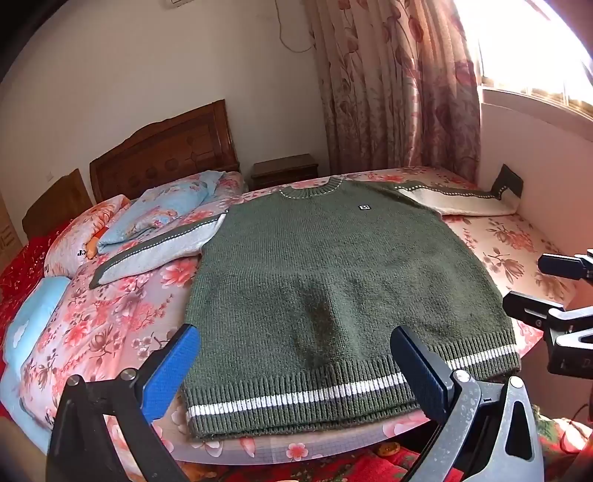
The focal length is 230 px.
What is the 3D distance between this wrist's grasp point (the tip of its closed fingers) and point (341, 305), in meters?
0.123

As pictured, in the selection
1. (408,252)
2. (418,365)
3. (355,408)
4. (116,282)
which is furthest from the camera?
(116,282)

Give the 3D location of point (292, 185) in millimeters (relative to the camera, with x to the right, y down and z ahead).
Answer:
(-6, -197, 598)

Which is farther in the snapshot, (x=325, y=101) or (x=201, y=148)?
(x=201, y=148)

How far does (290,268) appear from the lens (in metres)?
0.312

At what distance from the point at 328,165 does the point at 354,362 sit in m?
1.857

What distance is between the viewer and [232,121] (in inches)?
60.69

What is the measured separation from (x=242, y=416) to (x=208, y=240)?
0.317 meters

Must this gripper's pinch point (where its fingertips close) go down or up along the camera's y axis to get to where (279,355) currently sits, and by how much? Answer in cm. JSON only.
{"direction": "down", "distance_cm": 6.1}

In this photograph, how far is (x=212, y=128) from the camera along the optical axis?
4.830 feet

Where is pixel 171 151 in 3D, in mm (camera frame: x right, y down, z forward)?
(-992, -859, 1502)

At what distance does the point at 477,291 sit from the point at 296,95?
181.9 cm

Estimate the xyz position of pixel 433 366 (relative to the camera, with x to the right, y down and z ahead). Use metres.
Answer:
(0.054, 0.042, 0.068)

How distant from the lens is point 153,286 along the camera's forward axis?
1.144 ft

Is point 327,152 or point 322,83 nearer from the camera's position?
point 322,83

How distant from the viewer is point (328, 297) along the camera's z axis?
253mm

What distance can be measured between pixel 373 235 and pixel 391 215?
0.075 meters

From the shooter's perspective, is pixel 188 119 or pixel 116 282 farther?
pixel 188 119

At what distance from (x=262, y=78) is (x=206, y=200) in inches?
43.36

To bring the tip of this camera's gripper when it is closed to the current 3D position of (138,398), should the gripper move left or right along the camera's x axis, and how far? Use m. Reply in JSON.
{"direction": "left", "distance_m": 0.052}

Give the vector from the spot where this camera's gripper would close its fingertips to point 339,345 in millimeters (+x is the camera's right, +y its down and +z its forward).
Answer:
(42, 47, 69)

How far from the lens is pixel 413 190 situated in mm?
430

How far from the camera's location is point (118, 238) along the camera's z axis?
0.830 m

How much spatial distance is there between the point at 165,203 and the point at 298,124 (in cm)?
122.9

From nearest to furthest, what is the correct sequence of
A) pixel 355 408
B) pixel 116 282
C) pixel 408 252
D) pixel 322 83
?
pixel 355 408 → pixel 408 252 → pixel 116 282 → pixel 322 83

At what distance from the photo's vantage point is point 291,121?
1582mm

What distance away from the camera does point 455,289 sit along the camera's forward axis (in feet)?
0.755
